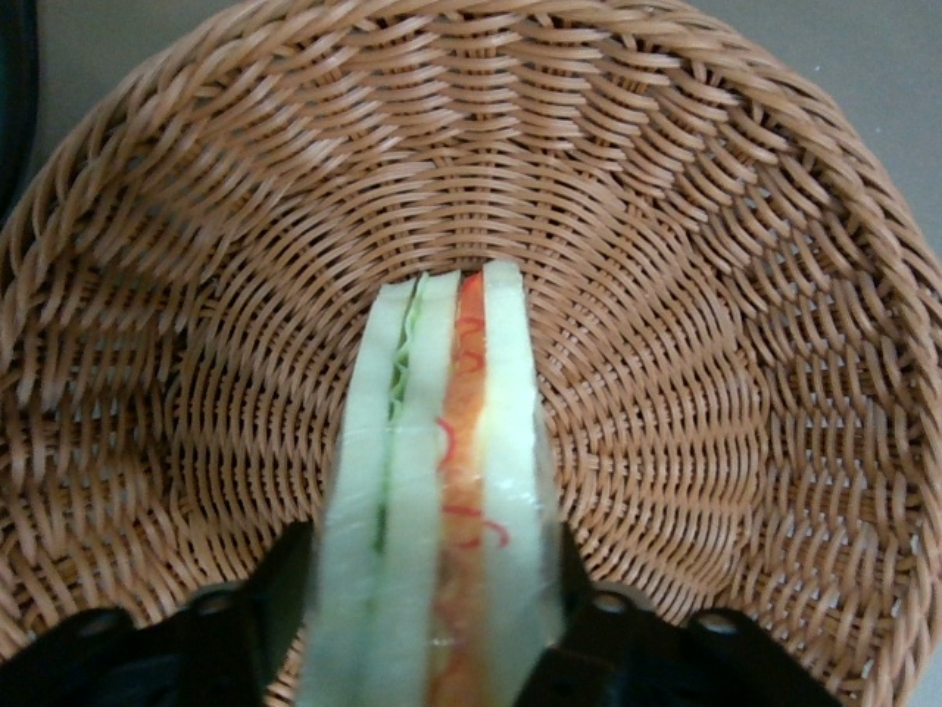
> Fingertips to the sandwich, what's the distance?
Approx. 3 centimetres
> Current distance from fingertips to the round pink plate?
Not in view
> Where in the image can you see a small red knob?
Not in frame
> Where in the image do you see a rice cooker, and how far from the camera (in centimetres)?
Can't see any rice cooker
